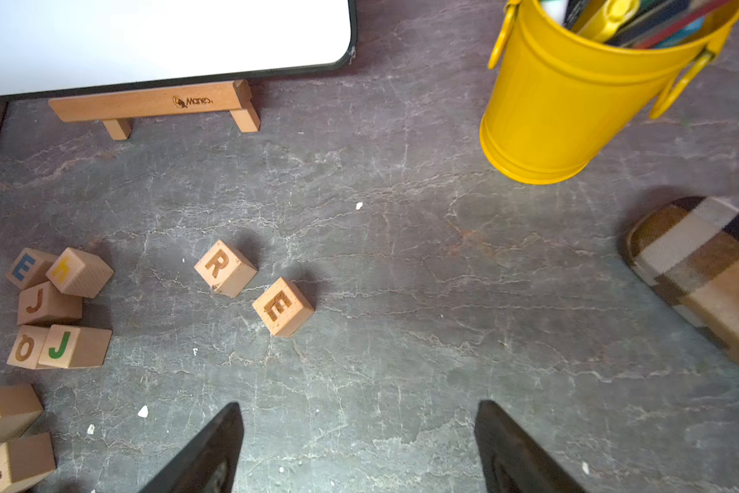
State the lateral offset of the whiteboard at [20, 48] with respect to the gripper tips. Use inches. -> 12.0 to the left
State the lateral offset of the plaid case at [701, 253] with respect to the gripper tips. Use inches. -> 8.3 to the right
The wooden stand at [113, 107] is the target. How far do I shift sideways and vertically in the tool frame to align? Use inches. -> 8.9 to the left / 3.2 up
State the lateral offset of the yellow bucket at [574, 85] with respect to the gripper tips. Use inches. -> 4.6 to the right
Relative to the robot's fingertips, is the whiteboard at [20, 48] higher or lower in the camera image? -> higher
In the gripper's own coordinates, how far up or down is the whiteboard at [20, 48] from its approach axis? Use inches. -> 5.0 up
